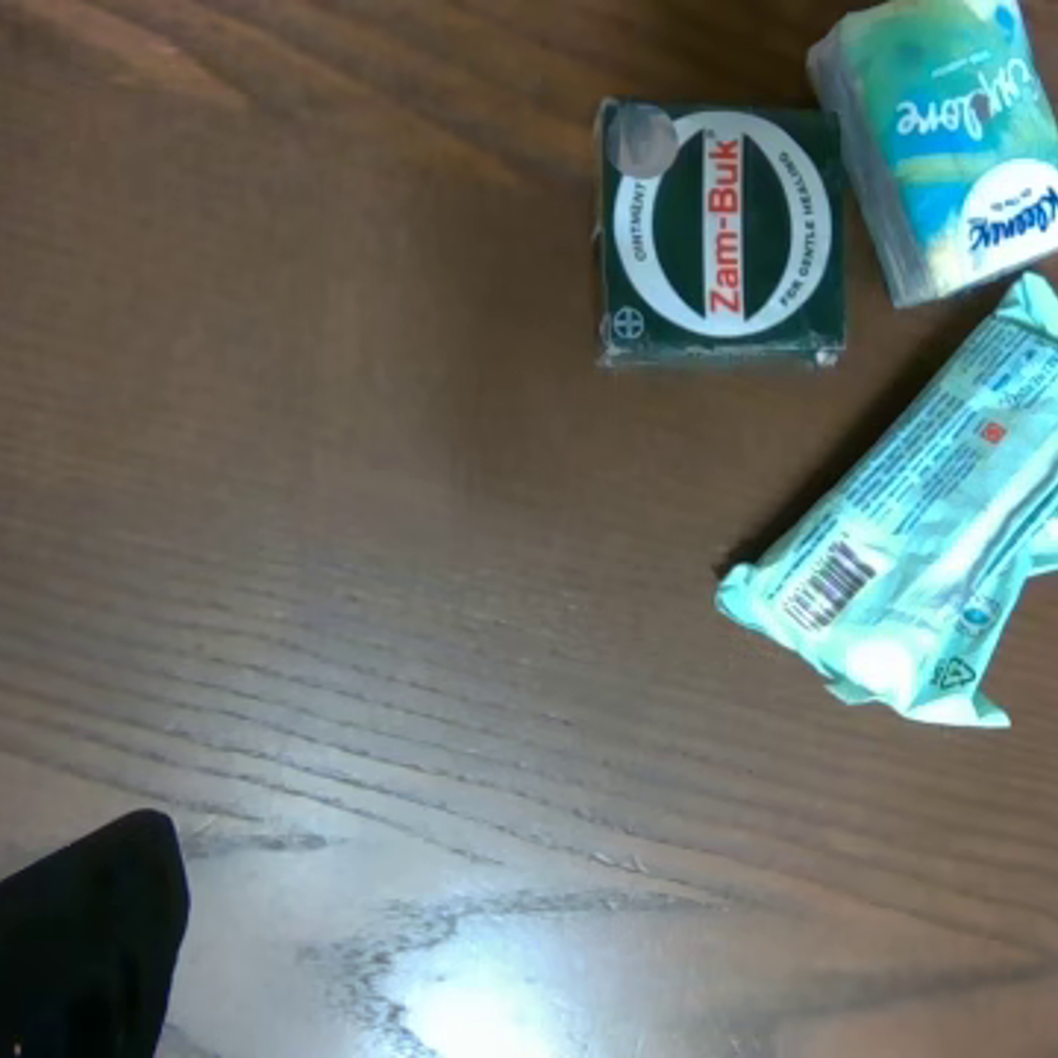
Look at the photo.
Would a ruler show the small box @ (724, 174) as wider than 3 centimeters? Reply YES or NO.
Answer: YES.
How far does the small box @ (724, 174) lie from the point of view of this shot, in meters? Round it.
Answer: Approximately 0.24 meters.
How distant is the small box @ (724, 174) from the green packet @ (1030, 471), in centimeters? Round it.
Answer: Approximately 11 centimeters.
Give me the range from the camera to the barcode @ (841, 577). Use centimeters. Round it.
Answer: Approximately 24 centimeters.
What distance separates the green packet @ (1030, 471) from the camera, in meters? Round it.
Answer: Approximately 0.24 meters.
